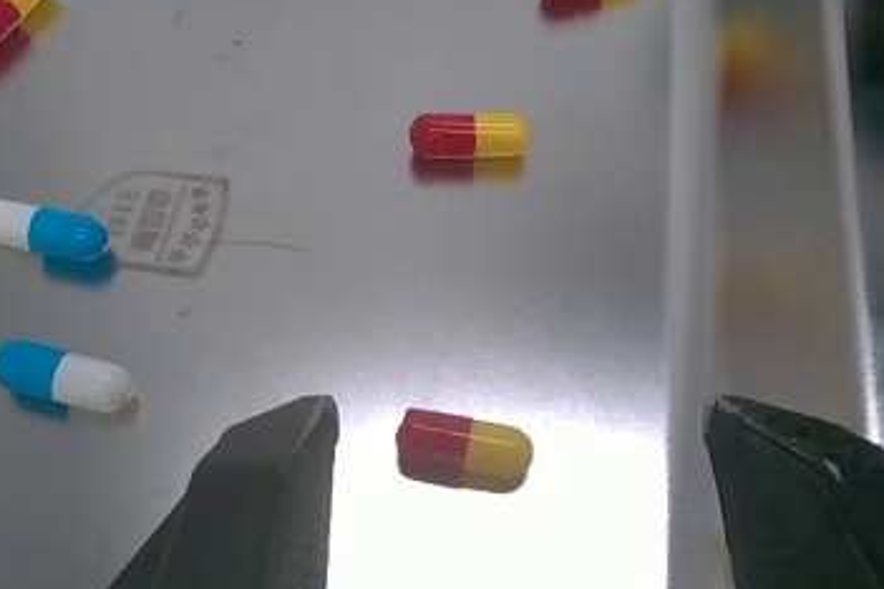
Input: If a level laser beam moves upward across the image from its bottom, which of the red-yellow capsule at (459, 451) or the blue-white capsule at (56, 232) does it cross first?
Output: the red-yellow capsule
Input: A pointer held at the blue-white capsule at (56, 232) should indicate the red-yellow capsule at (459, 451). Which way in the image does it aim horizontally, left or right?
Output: right
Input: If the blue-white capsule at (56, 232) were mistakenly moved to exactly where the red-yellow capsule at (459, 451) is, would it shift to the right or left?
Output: right
